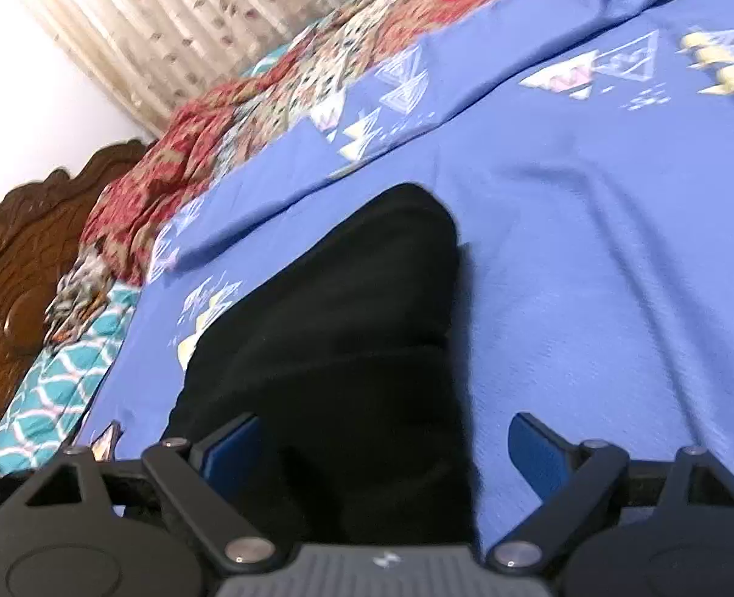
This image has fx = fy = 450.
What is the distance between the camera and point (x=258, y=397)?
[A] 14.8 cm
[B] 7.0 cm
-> [A]
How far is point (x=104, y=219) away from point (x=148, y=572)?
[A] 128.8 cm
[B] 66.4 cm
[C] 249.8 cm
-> [A]
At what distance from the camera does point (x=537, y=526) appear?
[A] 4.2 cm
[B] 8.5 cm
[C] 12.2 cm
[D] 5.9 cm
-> [D]
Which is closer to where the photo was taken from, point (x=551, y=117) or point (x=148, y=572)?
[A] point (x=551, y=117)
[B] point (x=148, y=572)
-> [B]
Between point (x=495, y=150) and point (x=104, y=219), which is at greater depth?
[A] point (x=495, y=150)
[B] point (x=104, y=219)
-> [B]
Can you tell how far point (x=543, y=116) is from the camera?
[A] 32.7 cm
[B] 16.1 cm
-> [A]
